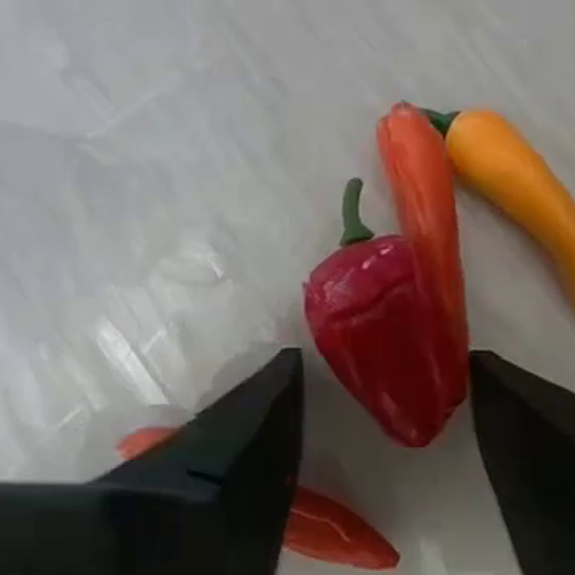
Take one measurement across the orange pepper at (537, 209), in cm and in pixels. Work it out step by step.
Actual size ≈ 1.1 cm
Endpoints: (519, 226), (564, 186)
Size in the image = sqrt((564 - 519)^2 + (226 - 186)^2) = 60 px
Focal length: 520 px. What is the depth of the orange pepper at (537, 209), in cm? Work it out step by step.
Depth = focal length * actual size / size in the image = 520 * 1.1 / 60 = 9.5 cm
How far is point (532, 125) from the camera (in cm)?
11.4
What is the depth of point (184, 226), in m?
0.107
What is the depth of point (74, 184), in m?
0.107
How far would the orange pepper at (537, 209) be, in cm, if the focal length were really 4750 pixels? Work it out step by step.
Depth = focal length * actual size / size in the image = 4750 * 1.1 / 60 = 87.1 cm
